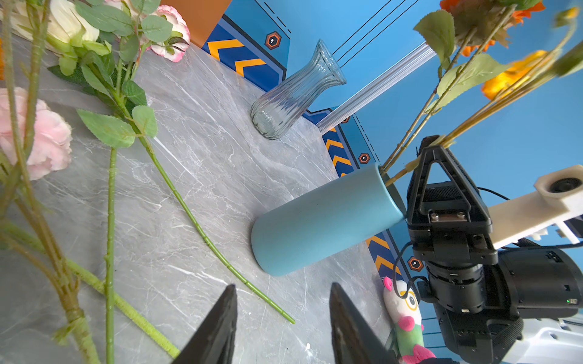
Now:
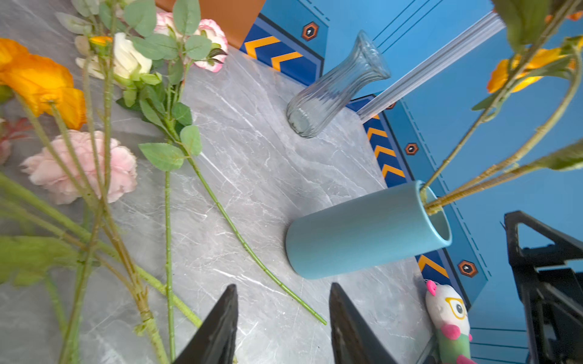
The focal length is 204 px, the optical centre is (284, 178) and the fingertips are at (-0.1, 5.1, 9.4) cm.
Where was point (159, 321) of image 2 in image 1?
[93, 327]
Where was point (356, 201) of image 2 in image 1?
[322, 188]
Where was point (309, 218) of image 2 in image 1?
[275, 211]
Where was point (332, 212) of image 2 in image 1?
[300, 201]
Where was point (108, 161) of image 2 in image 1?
[32, 123]
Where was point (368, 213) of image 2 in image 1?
[333, 195]
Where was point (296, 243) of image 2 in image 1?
[263, 237]
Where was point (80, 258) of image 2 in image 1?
out of view
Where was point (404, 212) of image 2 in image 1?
[366, 190]
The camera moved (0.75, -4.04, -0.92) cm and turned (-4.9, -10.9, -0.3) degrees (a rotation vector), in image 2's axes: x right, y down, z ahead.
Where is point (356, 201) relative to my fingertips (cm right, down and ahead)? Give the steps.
In image 1: (322, 188)
Lens distortion: small
Without the rotation = (322, 188) rotated by (4.9, 10.9, 0.3) degrees = (364, 171)
Parallax in y = 171 − 201 = -30 px
Pixels from centre = 171 − 178 = -7 px
Depth = (focal length × move down − pixels from centre × move ahead) / parallax = (204 × (-4.04) − (-7) × (-0.92)) / (-30) = (-824.16 − 6.44) / (-30) = -830.6 / (-30) = 27.7 cm
Right of the camera = (x − centre x) × depth / focal length = (356 − 284) × 27.7 / 204 = 9.8 cm
Down from the camera = (y − centre y) × depth / focal length = (201 − 178) × 27.7 / 204 = 3.1 cm
Offset = (right, down, depth) − fingertips = (9.8, 3.1, 27.7) − (-0.1, 5.1, 9.4) = (9.9, -2.0, 18.3) cm
If I closed now, would that point be between the fingertips? no
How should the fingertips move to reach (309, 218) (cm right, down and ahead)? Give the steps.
In image 1: (275, 211)
Lens distortion: small
Without the rotation = (275, 211) rotated by (4.9, 10.9, 0.3) degrees = (314, 194)
Parallax in y = 194 − 218 = -24 px
Pixels from centre = 194 − 178 = 16 px
Depth = (focal length × move down − pixels from centre × move ahead) / parallax = (204 × (-4.04) − 16 × (-0.92)) / (-24) = (-824.16 − (-14.72)) / (-24) = -809.44 / (-24) = 33.7 cm
Right of the camera ≈ 4.1 cm
Down from the camera ≈ 6.3 cm
Offset = (right, down, depth) − fingertips = (4.1, 6.3, 33.7) − (-0.1, 5.1, 9.4) = (4.2, 1.2, 24.3) cm
If I closed now, would that point be between the fingertips? no
